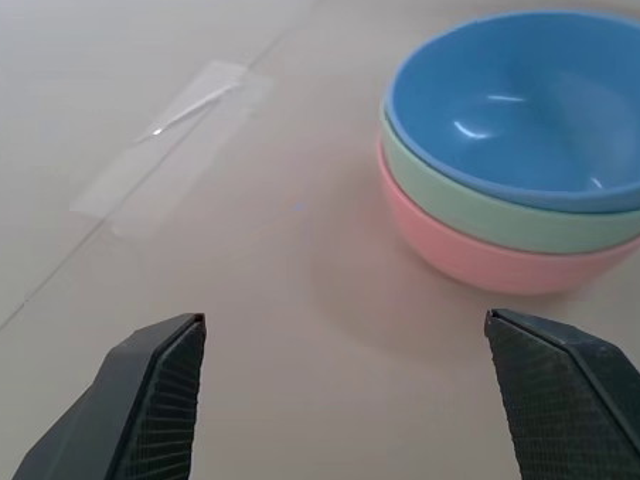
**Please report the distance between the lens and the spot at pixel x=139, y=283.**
30.7 centimetres from the camera.

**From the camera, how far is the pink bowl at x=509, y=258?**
It's 24.3 centimetres away.

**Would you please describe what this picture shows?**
A stack of blue, pale green and pink bowls sits on a light-coloured surface with a piece of clear tape on it, with two dark gripper fingers at the bottom of the view.

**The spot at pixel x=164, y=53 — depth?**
Its depth is about 48.2 centimetres.

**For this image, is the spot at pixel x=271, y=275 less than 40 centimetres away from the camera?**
Yes.

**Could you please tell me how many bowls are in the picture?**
Three bowls.

